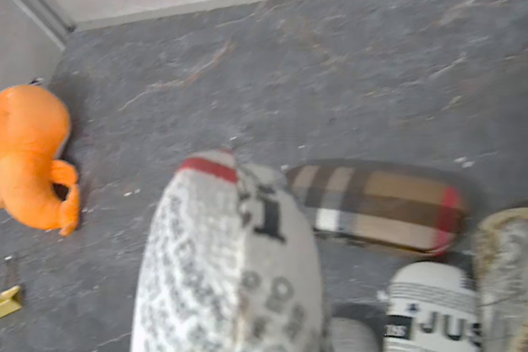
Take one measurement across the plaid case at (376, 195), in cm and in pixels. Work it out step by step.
True span ≈ 6.1 cm
Edges: (366, 244), (382, 169)
Span in the image = √((382 - 366)² + (244 - 169)²) = 77 px
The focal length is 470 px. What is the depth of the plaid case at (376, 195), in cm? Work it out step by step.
Depth = focal length · true span / span in the image = 470 · 6.1 / 77 = 37.2 cm
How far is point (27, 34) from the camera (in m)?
0.81
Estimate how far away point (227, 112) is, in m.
0.55
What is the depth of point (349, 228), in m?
0.39
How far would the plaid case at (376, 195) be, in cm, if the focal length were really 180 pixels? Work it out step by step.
Depth = focal length · true span / span in the image = 180 · 6.1 / 77 = 14.3 cm
